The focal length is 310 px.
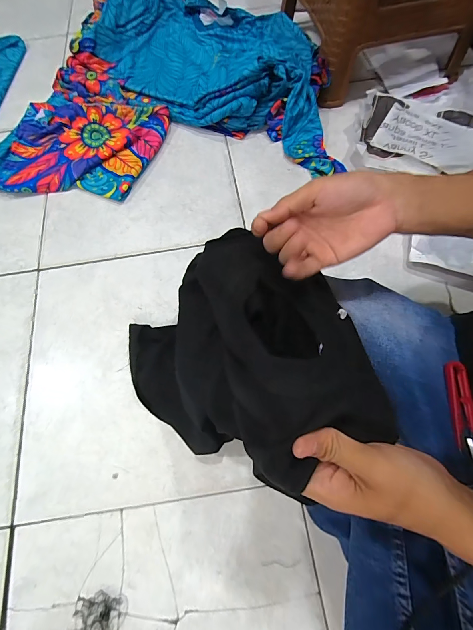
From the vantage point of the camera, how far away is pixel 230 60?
2.055 feet

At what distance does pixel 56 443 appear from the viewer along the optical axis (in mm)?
477

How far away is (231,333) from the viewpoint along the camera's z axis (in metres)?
0.310

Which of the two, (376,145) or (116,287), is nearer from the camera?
(116,287)

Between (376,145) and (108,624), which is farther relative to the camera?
(376,145)

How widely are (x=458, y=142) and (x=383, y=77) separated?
25.6 centimetres

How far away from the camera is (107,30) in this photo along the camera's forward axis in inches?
25.87

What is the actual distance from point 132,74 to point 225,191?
1.291ft

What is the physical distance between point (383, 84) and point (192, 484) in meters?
0.914

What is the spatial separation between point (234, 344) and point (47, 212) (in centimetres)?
54.2

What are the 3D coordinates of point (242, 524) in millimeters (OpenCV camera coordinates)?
(6, 279, 459)

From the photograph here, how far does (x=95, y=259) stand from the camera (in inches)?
22.32

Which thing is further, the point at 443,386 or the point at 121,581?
the point at 121,581

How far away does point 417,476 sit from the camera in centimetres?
22.7

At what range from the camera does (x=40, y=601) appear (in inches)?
17.09

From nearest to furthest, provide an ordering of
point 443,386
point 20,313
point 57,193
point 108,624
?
point 443,386
point 108,624
point 20,313
point 57,193

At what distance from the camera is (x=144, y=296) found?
0.545 metres

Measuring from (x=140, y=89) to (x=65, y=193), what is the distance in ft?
1.015

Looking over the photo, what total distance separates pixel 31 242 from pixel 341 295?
0.579 meters

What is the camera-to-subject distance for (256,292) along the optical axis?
1.045 feet

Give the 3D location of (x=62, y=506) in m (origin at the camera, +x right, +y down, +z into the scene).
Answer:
(-0.245, 0.262, 0.455)

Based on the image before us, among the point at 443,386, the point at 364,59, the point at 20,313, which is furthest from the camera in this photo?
the point at 364,59

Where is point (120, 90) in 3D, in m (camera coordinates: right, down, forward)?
(-0.267, -0.518, 0.648)
